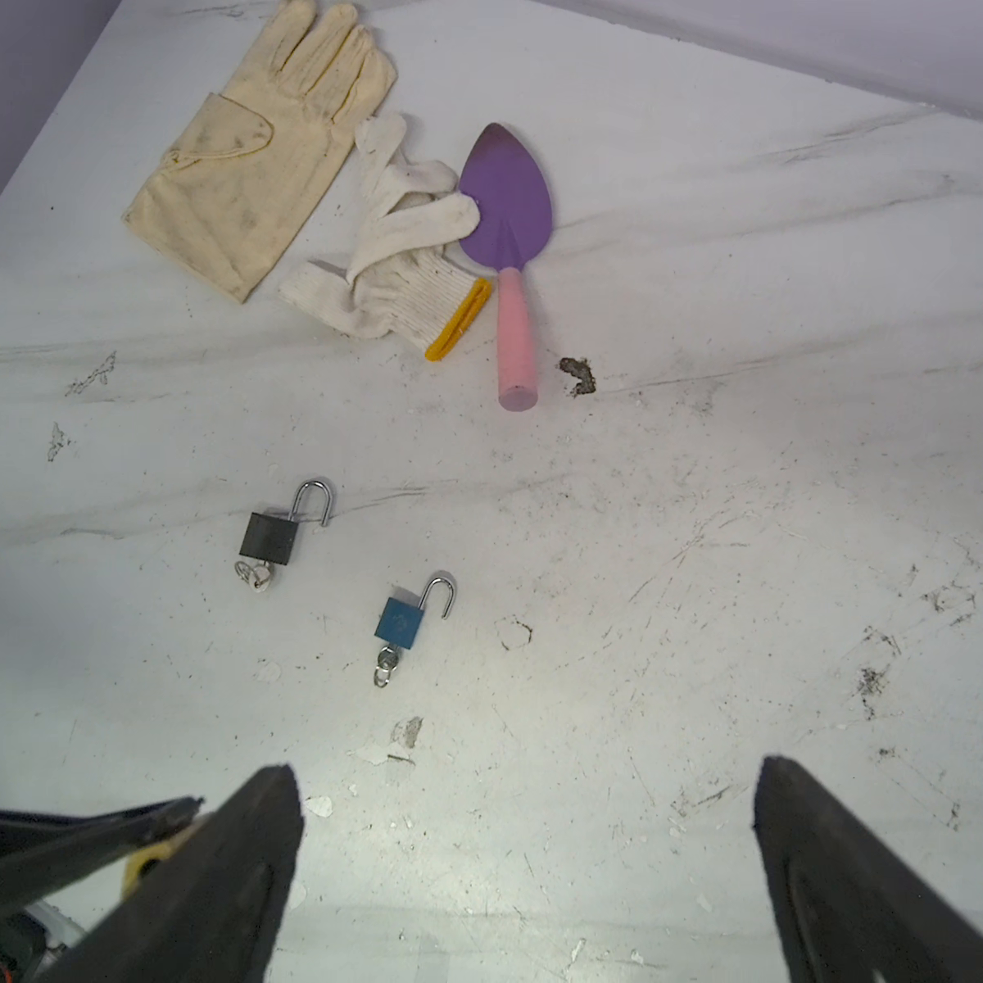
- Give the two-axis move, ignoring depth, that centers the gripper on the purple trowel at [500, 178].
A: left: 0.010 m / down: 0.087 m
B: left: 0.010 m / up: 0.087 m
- B: left: 0.010 m / up: 0.087 m
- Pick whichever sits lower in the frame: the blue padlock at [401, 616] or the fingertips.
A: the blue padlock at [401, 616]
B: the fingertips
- B: the fingertips
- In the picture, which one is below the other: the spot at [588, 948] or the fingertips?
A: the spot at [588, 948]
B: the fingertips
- A: the spot at [588, 948]
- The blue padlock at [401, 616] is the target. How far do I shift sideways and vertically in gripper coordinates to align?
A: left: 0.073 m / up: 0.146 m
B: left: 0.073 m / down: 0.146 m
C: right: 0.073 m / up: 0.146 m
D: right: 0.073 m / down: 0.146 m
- B: left: 0.073 m / down: 0.146 m
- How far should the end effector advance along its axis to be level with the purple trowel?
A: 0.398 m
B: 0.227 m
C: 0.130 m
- A: 0.398 m
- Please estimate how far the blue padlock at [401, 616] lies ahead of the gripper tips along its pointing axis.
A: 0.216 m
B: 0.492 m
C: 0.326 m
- A: 0.216 m
